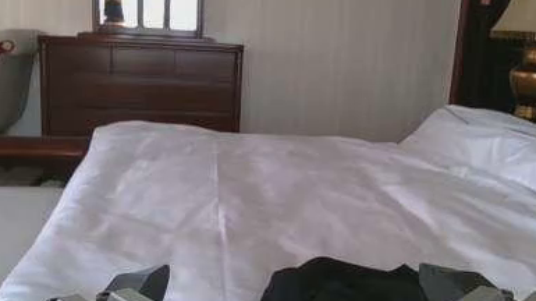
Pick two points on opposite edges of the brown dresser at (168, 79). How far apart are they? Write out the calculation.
Actual size ~ 113.9 cm
Edge pixels: (41, 85), (241, 77)
Size in the image = sqrt((241 - 41)**2 + (85 - 77)**2) = 200 px
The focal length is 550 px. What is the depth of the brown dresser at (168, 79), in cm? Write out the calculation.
Depth = focal length * actual size / size in the image = 550 * 113.9 / 200 = 313.2 cm
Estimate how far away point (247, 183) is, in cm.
117.6
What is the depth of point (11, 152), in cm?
167.0
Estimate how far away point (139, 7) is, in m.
3.51
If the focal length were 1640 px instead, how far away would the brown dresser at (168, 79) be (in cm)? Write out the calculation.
Depth = focal length * actual size / size in the image = 1640 * 113.9 / 200 = 934.0 cm
